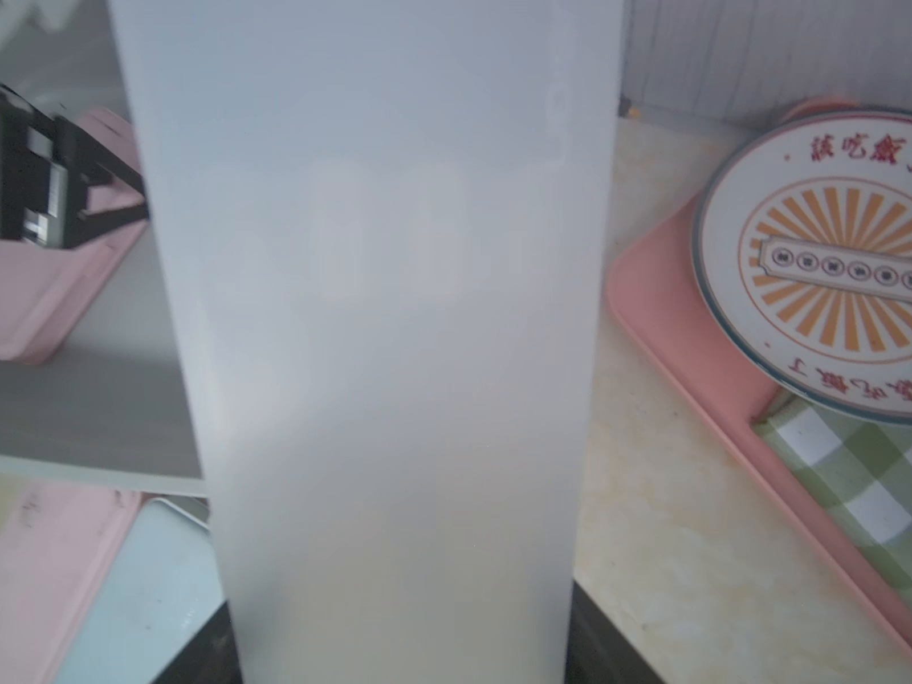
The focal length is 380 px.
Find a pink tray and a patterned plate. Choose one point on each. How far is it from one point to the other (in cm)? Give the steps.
Pink tray: at (659, 307), depth ≈ 27.2 cm
Patterned plate: at (830, 233), depth ≈ 26.0 cm
Difference across the image ≈ 11.8 cm
Depth difference = 27.2 - 26.0 = 1.2 cm
Distance = √(difference across the image² + depth difference²) = √(11.8² + 1.2²) = 11.9 cm
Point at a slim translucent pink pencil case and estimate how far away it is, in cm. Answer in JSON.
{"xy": [16, 295], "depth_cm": 30.5}
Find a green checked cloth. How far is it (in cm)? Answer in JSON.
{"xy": [864, 452], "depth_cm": 23.0}
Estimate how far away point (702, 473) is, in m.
0.254
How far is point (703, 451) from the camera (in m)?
0.256
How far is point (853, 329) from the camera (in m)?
0.242
